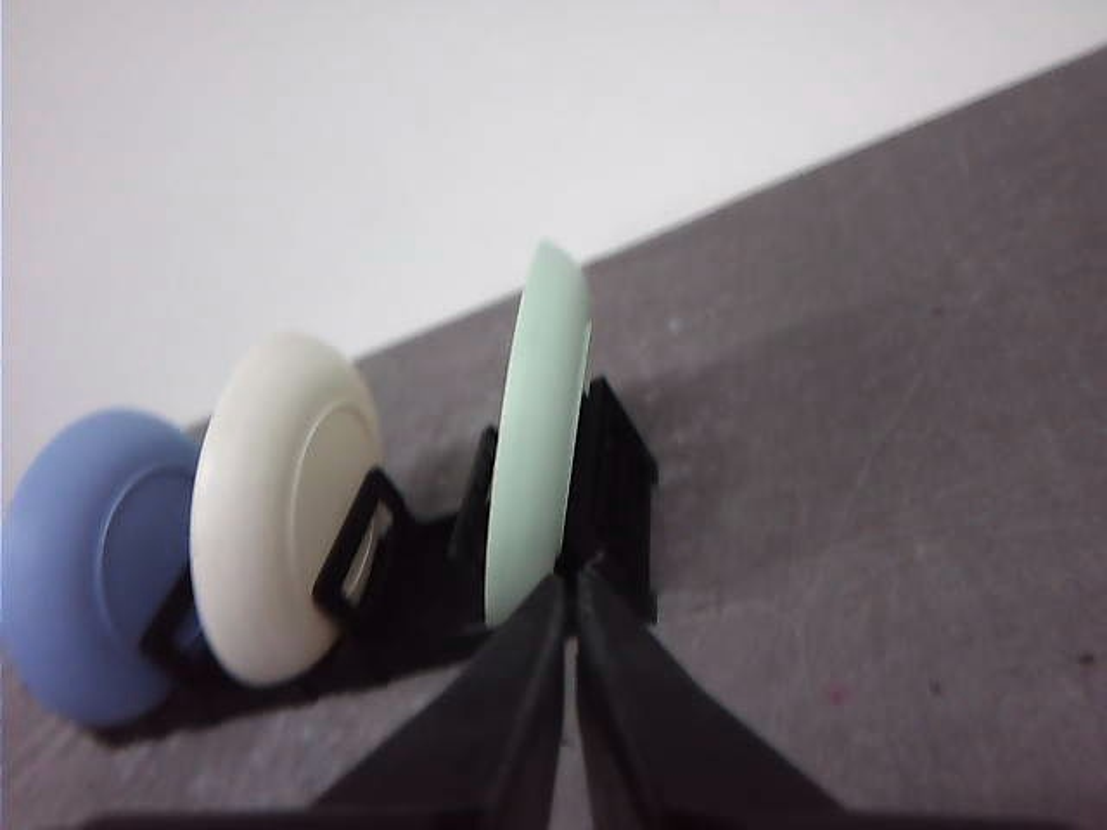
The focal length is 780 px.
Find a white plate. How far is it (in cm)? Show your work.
Pixel: (289, 450)
Opposite edges: (235, 675), (319, 343)
Size in pixels = sqrt((319 - 235)^2 + (675 - 343)^2) = 342 px
Physical size: about 18.1 cm
Distance from the camera = focal length * physical size / size in pixels = 780 * 18.1 / 342 = 41.3 cm
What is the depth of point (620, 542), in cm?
38.6
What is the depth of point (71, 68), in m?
0.726
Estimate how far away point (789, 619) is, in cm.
35.5
